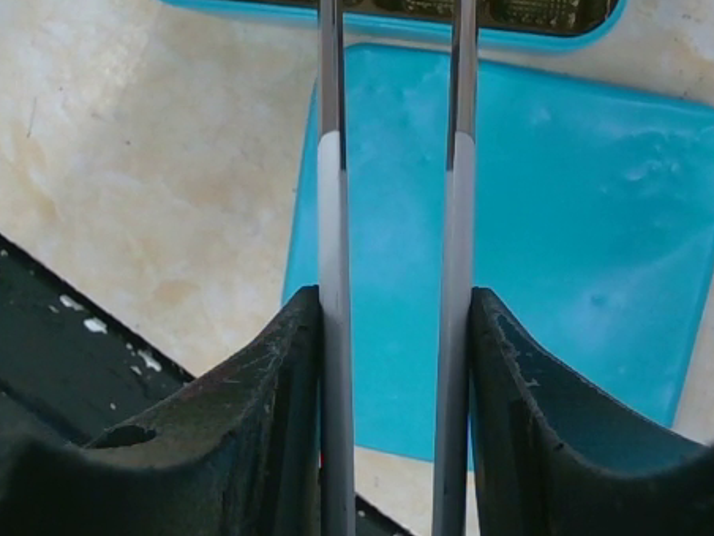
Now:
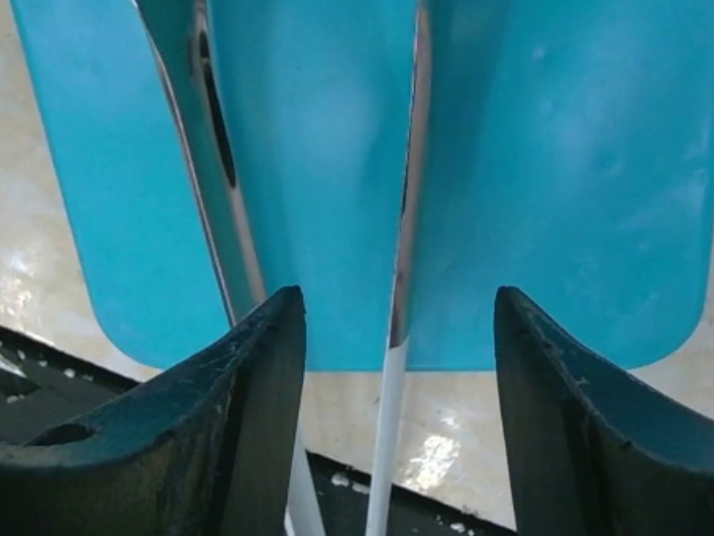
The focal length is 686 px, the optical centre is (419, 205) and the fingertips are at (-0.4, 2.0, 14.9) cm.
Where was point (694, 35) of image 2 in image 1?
[684, 297]
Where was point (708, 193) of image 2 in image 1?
[674, 395]
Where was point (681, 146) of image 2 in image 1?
[665, 361]
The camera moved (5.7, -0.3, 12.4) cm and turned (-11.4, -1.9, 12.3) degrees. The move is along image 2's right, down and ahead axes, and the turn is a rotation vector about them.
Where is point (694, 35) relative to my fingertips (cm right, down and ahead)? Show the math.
In image 1: (684, 297)
Lens distortion: small
With the camera's turn undone = (684, 297) rotated by (11.4, 1.9, -12.3) degrees = (710, 99)
Shift in y = 99 - 35 = 64 px
Pixels from centre = 99 - 205 = -106 px
Depth = (focal length * move down - pixels from centre * move ahead) / shift = (686 * (-0.3) - (-106) * 12.4) / 64 = (-205.8 - (-1314.4)) / 64 = 1108.6 / 64 = 17.3 cm
Right of the camera = (x - centre x) * depth / focal length = (694 - 419) * 17.3 / 686 = 6.9 cm
Down from the camera = (y - centre y) * depth / focal length = (35 - 205) * 17.3 / 686 = -4.3 cm
Offset = (right, down, depth) - fingertips = (6.9, -4.3, 17.3) - (-0.4, 2.0, 14.9) = (7.3, -6.3, 2.4) cm
Between the fingers? no
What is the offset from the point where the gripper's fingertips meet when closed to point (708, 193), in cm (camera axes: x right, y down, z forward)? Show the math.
In image 1: (674, 395)
Lens distortion: too large to triangulate
Estimated depth ≈ 18.4 cm
Right of the camera = (x - centre x) * depth / focal length = (708 - 419) * 18.4 / 686 = 7.8 cm
Down from the camera = (y - centre y) * depth / focal length = (193 - 205) * 18.4 / 686 = -0.3 cm
Offset = (right, down, depth) - fingertips = (7.8, -0.3, 18.4) - (-0.4, 2.0, 14.9) = (8.2, -2.3, 3.5) cm
Between the fingers? no
